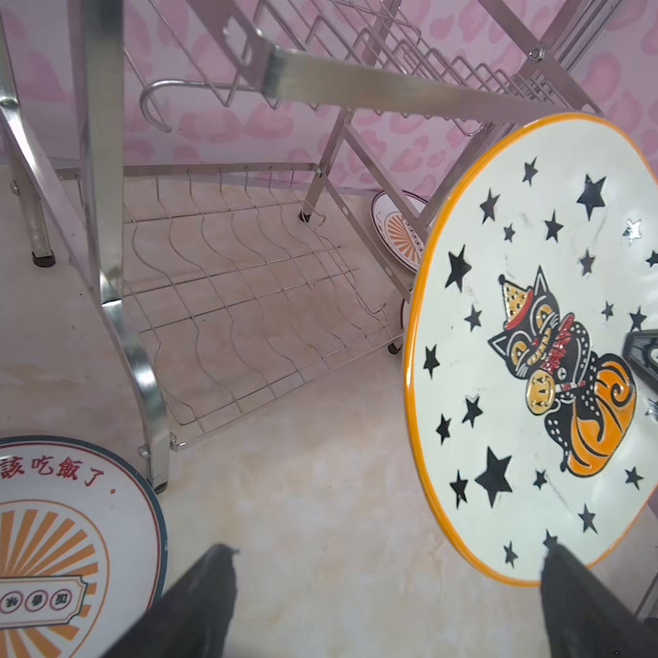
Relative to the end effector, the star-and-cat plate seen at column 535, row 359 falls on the right.
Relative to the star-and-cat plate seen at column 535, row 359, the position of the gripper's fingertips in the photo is lower.
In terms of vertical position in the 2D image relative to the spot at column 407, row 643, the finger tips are further up.
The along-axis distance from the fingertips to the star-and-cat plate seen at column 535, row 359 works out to 11.8 cm.
